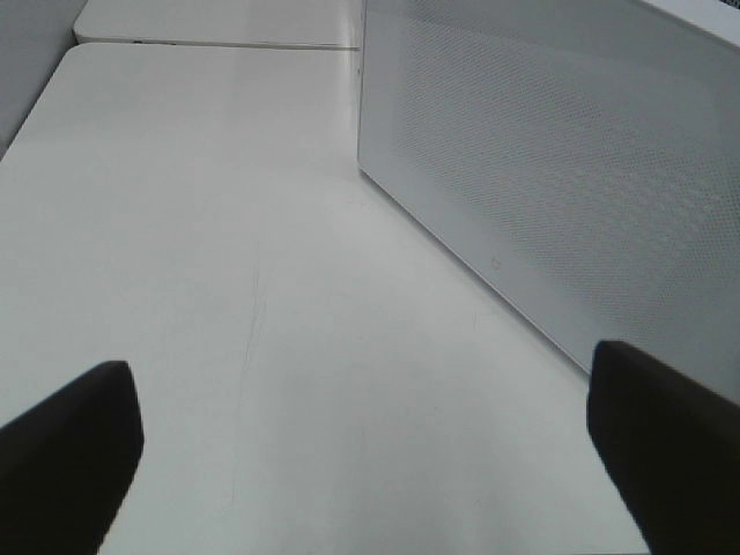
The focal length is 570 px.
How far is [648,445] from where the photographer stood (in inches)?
3.97

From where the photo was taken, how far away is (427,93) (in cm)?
41.2

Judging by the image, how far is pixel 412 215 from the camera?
1.679ft

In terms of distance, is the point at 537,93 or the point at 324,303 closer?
the point at 537,93

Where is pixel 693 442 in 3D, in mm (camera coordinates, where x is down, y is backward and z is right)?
(29, -88, 50)

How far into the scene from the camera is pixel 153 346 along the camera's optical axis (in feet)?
1.346

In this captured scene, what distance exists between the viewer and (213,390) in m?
0.390

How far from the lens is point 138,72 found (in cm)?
64.5

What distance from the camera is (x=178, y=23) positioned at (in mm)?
722

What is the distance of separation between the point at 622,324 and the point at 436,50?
0.705 feet

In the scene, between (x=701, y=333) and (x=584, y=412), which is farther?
(x=584, y=412)

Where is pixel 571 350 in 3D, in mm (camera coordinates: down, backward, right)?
(71, -413, 147)

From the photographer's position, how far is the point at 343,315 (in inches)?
17.17

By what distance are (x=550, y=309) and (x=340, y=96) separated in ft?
1.136

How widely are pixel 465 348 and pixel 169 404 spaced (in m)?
0.210

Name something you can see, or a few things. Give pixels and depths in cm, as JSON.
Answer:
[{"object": "white dotted panel", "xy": [555, 175], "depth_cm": 34.8}]

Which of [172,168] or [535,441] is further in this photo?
[172,168]

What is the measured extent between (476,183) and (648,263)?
131 millimetres
